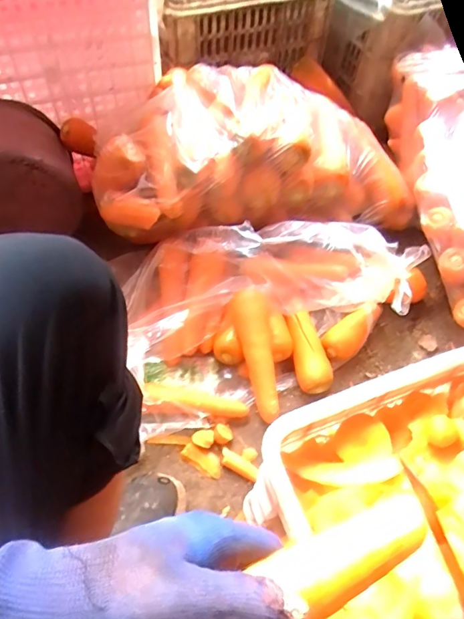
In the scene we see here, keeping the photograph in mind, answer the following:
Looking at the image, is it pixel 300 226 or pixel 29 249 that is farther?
pixel 300 226

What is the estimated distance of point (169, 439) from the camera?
67.5 centimetres

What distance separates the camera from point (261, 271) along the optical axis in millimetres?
741

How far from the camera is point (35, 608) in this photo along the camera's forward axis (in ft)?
0.683

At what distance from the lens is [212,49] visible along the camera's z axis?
0.805m

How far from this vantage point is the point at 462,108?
748mm

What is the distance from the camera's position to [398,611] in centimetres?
33.3

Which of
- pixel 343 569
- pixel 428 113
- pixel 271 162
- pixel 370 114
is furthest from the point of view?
pixel 370 114

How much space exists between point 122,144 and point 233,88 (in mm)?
195

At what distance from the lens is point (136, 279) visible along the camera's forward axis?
0.719 m

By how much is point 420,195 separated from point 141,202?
1.447 ft

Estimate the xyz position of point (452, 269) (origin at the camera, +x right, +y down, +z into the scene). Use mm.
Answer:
(329, -59, 697)

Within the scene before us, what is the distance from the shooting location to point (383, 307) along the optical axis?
0.789 m

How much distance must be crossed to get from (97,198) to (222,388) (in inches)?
13.50

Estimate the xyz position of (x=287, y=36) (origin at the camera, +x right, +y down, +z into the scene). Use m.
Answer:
(0.098, -0.485, 0.831)

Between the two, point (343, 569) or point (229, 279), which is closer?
point (343, 569)

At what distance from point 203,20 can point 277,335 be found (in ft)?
1.708

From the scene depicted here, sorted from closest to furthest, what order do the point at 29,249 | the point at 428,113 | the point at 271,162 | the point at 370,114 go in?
the point at 29,249 → the point at 271,162 → the point at 428,113 → the point at 370,114

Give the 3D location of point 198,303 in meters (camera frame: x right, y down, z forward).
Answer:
(-0.050, -0.008, 0.696)

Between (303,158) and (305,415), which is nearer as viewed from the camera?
(305,415)

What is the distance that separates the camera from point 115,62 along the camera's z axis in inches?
27.65

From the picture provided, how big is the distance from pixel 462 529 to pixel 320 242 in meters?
0.408

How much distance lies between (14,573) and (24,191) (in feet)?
1.960
